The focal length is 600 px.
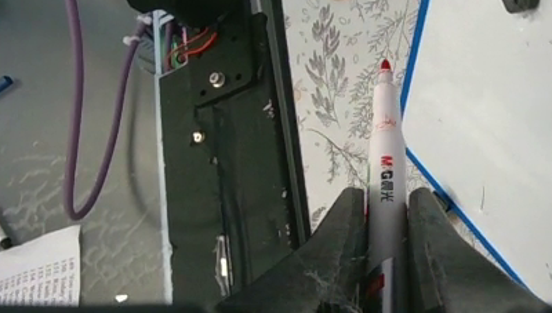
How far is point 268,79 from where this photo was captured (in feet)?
1.719

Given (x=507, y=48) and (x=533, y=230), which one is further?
(x=533, y=230)

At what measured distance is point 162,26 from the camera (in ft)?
2.053

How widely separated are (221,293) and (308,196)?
0.338 ft

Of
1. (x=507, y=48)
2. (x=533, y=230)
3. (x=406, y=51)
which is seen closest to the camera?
(x=507, y=48)

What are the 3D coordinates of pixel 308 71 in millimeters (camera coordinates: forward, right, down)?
(503, 28, -72)

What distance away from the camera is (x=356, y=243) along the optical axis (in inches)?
4.28

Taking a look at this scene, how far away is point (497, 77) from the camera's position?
11.45 inches

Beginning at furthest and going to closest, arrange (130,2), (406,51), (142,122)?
(142,122) → (130,2) → (406,51)

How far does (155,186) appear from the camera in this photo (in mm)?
568

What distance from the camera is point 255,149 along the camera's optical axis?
513 millimetres

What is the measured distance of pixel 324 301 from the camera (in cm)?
8.0

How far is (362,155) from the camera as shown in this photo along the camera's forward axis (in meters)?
0.453

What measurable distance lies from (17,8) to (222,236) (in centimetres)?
46.1

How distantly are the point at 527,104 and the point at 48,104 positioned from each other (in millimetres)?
554

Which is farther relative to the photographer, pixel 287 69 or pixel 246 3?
pixel 246 3

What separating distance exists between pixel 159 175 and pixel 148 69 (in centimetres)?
11.7

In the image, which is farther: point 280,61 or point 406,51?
point 280,61

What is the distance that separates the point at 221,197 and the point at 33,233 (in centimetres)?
23.6

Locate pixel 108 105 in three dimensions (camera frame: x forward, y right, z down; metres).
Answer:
(0.638, -0.164, -0.052)

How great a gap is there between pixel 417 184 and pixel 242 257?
161mm

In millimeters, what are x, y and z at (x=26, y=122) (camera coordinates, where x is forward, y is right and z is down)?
(709, -266, -39)

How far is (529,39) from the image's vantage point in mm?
259
